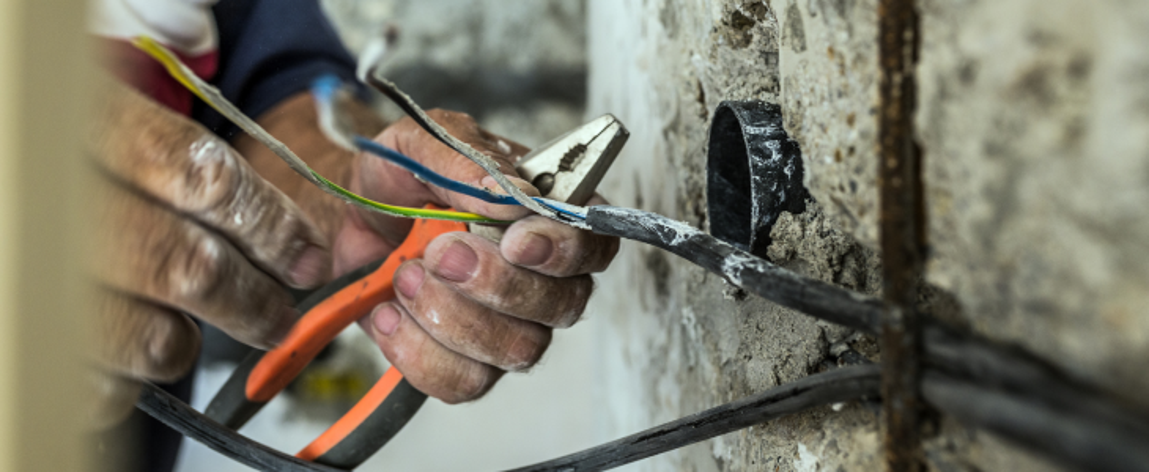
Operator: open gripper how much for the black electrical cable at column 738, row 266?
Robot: 11mm
